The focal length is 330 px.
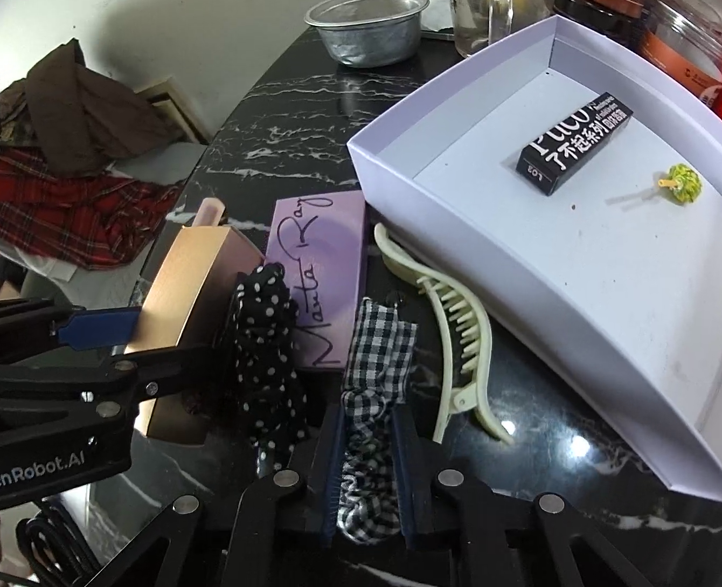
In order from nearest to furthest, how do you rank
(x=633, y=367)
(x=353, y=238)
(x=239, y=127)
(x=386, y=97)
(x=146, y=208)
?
(x=633, y=367), (x=353, y=238), (x=386, y=97), (x=239, y=127), (x=146, y=208)

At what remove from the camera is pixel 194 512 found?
57 mm

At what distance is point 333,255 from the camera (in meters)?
0.15

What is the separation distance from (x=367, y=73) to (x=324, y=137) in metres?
0.08

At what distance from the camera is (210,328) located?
135mm

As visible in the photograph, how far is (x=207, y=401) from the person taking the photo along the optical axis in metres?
0.13

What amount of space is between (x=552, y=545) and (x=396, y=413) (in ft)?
0.21

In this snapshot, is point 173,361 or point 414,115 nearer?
point 173,361

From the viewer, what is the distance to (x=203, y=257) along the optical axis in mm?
136

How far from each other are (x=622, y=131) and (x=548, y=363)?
0.618ft

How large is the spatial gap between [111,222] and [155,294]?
0.65 meters

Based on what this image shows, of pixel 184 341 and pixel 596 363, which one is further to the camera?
pixel 184 341

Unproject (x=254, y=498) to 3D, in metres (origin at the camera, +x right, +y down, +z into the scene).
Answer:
(-0.025, 0.047, 0.064)

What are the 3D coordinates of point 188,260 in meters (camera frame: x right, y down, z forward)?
(-0.080, -0.017, 0.140)

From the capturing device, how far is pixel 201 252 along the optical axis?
0.453 ft

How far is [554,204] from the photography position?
0.15 m

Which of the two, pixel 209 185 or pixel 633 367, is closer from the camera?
pixel 633 367

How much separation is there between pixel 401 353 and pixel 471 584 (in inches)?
3.05

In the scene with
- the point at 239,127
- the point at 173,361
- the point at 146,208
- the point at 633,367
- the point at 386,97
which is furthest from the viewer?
the point at 146,208

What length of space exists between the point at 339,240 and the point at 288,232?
0.03 meters

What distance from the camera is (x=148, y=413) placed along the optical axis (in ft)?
0.36

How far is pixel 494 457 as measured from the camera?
123mm

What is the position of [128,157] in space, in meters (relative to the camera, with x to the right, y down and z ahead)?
(-0.520, -0.320, 0.569)
